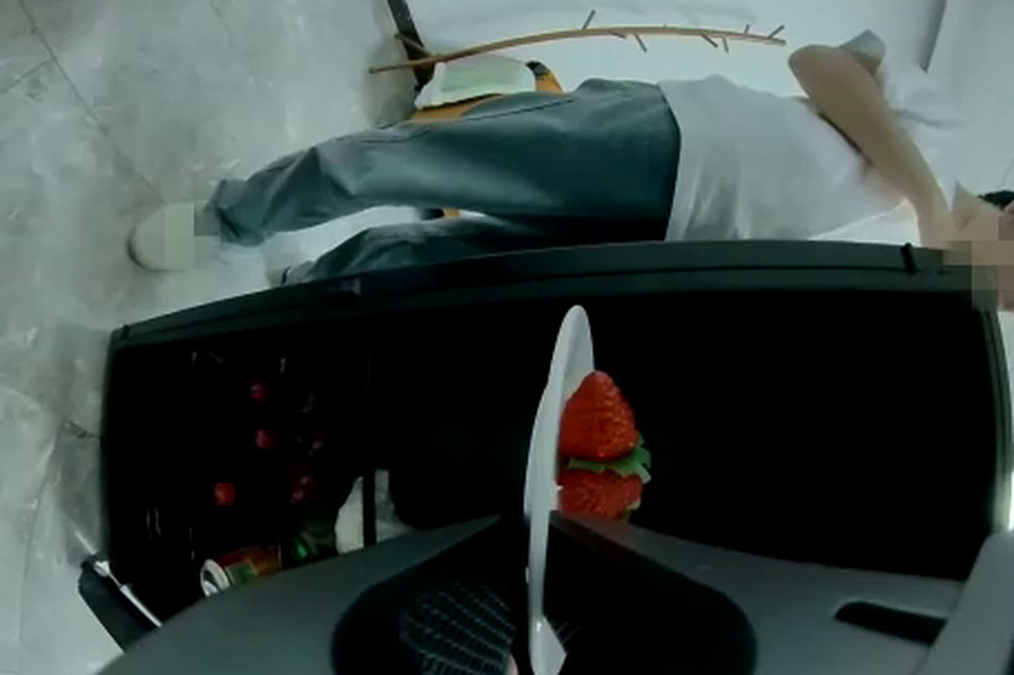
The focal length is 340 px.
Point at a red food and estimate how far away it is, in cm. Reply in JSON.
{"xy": [600, 428], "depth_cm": 12.2}
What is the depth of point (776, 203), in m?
0.295
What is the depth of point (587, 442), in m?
0.122
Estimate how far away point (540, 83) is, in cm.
116.0
